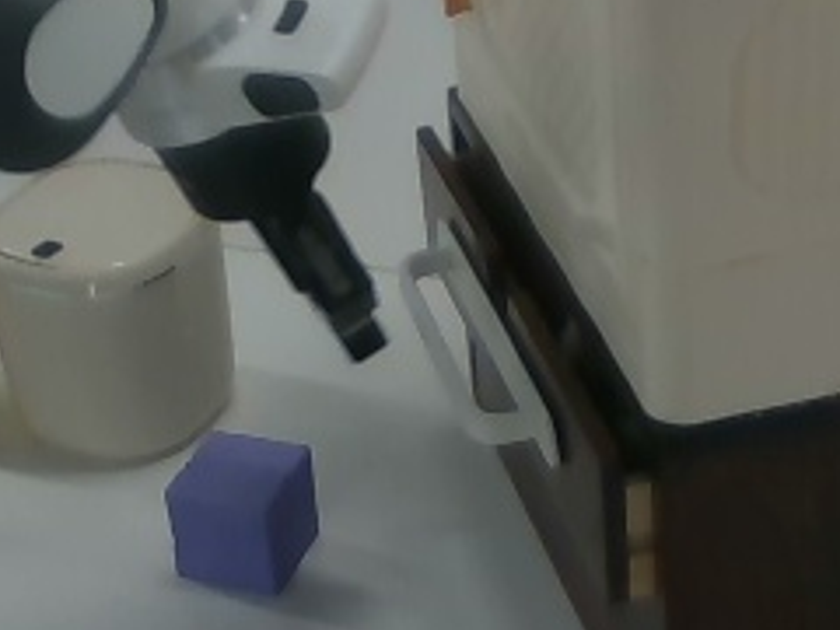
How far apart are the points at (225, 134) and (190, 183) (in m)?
0.031
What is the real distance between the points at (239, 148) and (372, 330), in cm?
15.1
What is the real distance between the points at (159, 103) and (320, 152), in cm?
8.9
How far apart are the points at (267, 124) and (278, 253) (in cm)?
8.1
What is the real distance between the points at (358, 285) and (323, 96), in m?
0.111
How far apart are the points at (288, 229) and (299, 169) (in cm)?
2.9
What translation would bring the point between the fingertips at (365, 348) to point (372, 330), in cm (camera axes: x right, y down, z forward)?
0.2, -0.8, -2.2
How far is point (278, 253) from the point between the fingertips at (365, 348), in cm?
9.6
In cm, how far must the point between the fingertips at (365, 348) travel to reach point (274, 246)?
10.1
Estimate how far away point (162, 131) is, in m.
0.912
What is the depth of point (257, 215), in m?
0.950
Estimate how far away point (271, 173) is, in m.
0.936
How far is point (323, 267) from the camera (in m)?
0.959
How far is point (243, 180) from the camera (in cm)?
93.5
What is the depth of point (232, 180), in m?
0.936
